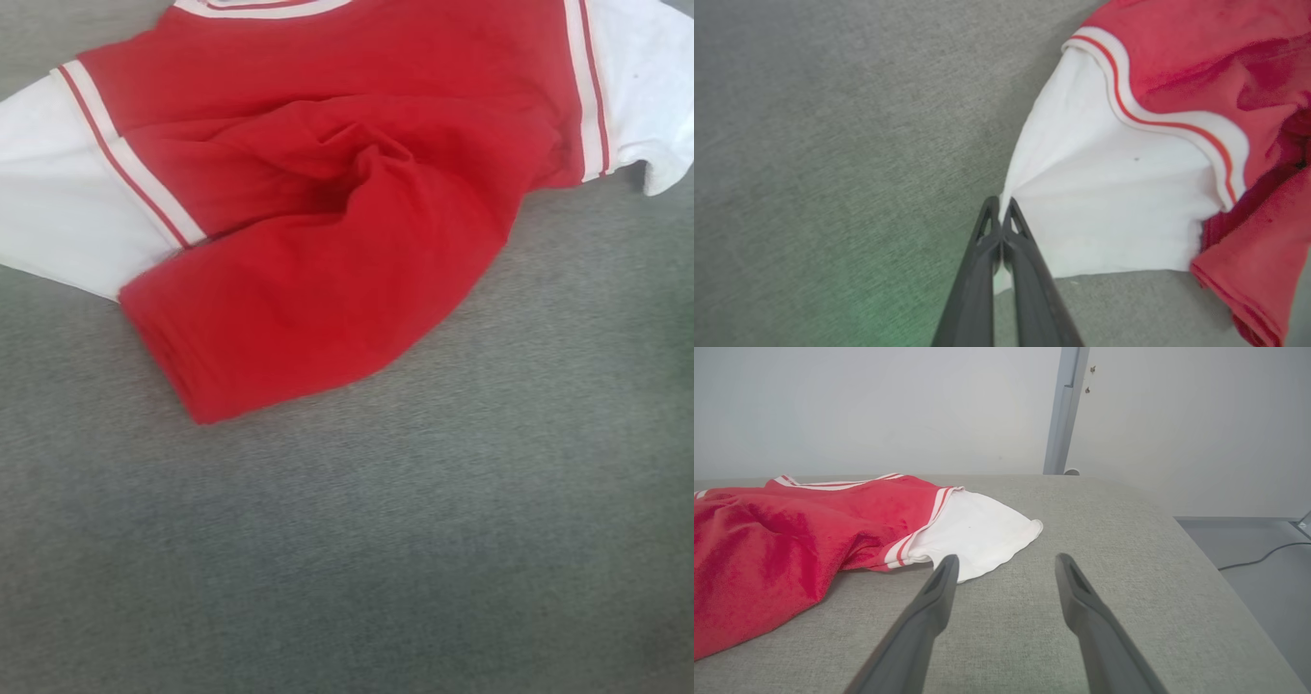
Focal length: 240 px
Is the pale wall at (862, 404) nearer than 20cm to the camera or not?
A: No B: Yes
A: No
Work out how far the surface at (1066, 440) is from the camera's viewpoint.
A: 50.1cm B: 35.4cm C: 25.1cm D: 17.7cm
A: 50.1cm
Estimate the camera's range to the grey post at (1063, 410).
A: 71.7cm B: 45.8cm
B: 45.8cm
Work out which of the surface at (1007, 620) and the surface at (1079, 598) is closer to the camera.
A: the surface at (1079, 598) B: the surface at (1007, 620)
A: the surface at (1079, 598)
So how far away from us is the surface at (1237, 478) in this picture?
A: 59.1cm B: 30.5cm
A: 59.1cm
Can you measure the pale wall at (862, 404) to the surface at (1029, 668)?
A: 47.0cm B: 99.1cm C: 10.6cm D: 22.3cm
A: 47.0cm
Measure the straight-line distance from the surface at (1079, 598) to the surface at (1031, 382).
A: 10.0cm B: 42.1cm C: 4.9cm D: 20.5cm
B: 42.1cm
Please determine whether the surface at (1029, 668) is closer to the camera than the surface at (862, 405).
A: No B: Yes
B: Yes
